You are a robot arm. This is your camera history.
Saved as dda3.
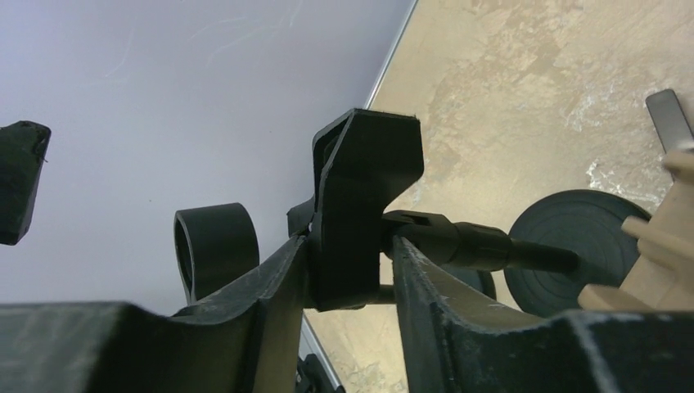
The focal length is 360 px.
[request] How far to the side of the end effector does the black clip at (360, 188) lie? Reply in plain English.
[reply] Approximately 0.005 meters to the right.
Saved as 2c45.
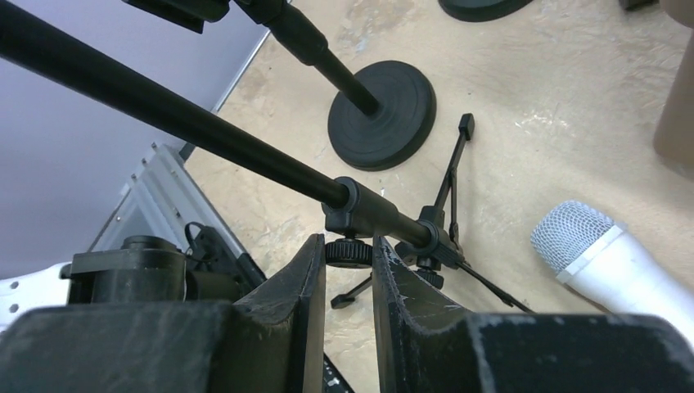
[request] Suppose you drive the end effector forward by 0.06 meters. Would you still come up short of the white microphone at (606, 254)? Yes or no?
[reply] no
